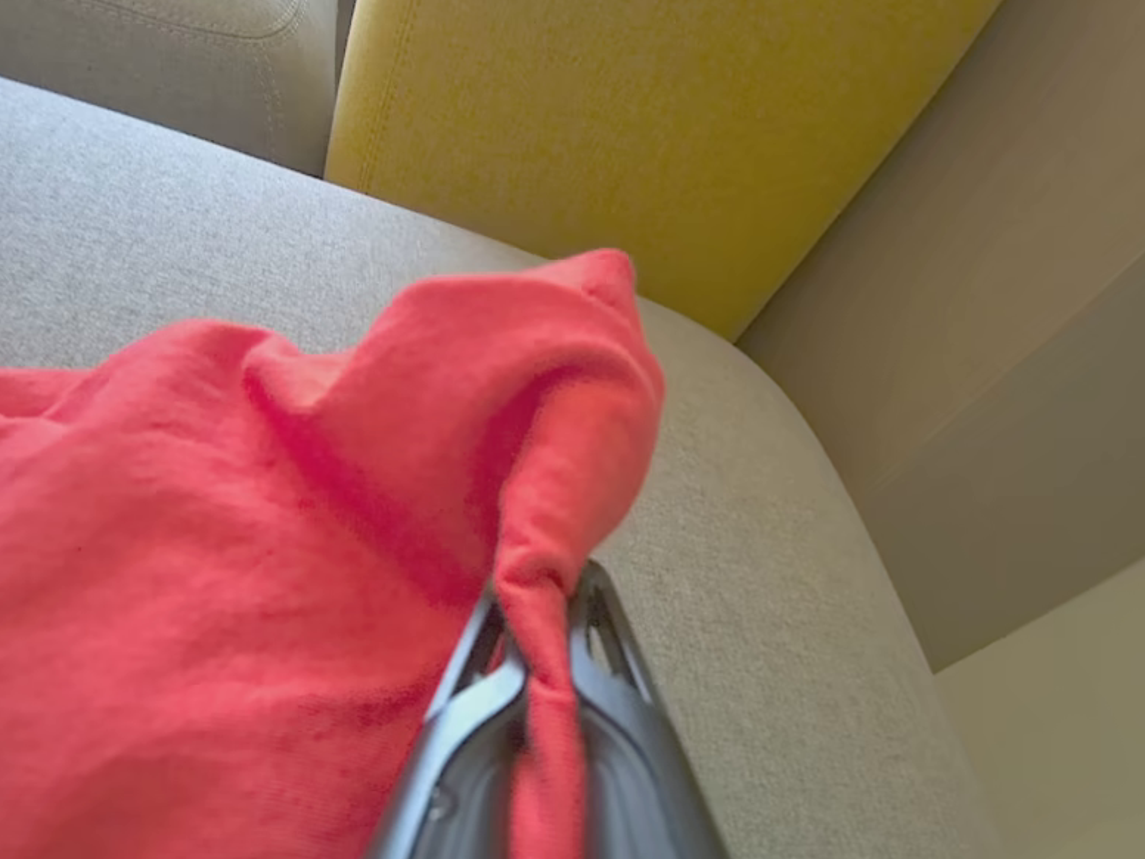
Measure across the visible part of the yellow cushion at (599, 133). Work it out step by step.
True span ≈ 32.7 cm
Edge pixels: (332, 133), (900, 133)
Span in pixels = 900 - 332 = 568 px
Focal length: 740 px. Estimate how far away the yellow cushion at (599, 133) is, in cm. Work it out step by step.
Distance = focal length * true span / span in pixels = 740 * 32.7 / 568 = 42.6 cm
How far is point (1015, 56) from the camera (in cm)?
35.6
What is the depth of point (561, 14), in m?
0.370
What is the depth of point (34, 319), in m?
0.205
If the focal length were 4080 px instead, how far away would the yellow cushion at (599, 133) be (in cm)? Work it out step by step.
Distance = focal length * true span / span in pixels = 4080 * 32.7 / 568 = 234.9 cm
